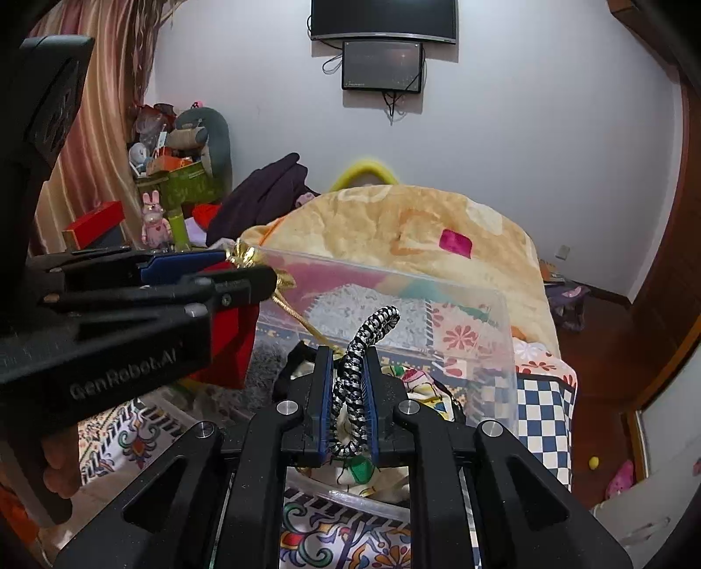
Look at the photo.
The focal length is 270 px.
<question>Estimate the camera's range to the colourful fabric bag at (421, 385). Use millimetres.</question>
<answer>137 mm</answer>
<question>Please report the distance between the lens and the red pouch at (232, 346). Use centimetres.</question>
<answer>12.8 cm</answer>
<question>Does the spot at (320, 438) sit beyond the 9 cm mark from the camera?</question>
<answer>no</answer>
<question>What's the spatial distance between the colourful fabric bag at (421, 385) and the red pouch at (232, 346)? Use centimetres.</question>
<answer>10.2 cm</answer>
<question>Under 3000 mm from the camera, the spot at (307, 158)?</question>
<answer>yes</answer>
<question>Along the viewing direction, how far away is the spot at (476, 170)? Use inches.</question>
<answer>47.3 in</answer>
